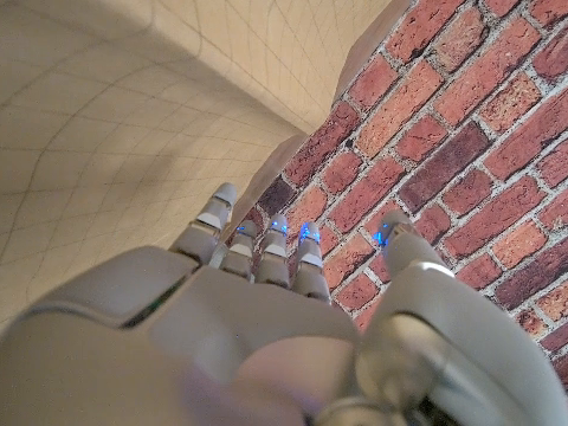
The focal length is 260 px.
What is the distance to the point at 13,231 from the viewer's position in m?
0.156

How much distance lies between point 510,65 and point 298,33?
1.481ft

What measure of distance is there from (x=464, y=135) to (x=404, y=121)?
0.367 feet

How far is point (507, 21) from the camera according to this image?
43.3 cm

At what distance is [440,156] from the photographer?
494mm

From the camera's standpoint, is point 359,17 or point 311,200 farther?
point 311,200

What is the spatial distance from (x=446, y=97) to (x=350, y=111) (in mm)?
175

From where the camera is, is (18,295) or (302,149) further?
(302,149)

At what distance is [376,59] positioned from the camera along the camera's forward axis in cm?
49.8

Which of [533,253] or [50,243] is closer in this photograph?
[50,243]

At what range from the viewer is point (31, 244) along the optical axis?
173 mm

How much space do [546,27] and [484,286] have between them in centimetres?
43.6

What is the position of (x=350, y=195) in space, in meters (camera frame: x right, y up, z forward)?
(0.145, 0.033, 0.556)

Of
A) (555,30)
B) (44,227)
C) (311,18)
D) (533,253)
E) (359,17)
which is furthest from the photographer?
(533,253)

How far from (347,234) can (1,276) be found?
508mm

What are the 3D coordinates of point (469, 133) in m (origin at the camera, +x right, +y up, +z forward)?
(0.346, 0.137, 0.473)

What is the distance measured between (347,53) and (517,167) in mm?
374

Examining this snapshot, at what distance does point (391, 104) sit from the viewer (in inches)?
19.85

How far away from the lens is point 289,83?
223mm

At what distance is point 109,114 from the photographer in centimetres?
14.9

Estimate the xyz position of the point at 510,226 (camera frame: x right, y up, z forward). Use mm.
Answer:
(440, -24, 481)

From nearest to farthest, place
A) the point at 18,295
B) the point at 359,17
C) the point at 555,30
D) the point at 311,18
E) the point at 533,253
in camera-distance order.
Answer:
the point at 18,295 < the point at 311,18 < the point at 359,17 < the point at 555,30 < the point at 533,253

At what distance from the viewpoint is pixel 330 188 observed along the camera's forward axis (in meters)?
0.564
